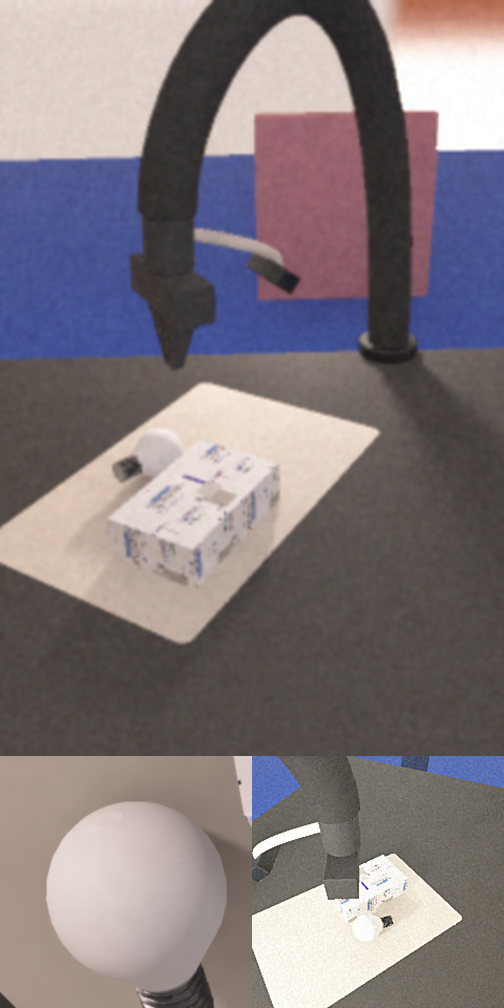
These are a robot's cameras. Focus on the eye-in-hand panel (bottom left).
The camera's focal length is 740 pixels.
**Question:** I want to know how far the bulb near (141, 907) is from the camera.
**Answer:** Estimated at 21.2 cm.

**Question:** Where along the depth axis is the surface at (175, 912), counting from the camera?
**Answer:** Maybe 21.5 cm.

**Question:** Which object, the surface at (38, 806) or the surface at (134, 837), has more distance to the camera?
**Answer:** I think the surface at (38, 806).

**Question:** Can you tell how far the surface at (57, 859) is from the camera?
**Answer:** I'd estimate 22.9 cm.

**Question:** i need the depth for the surface at (187, 921)
**Answer:** It's about 21.7 cm away.

**Question:** is the surface at (38, 759) closer than 40 cm to the camera
Return a boolean.
**Answer:** true

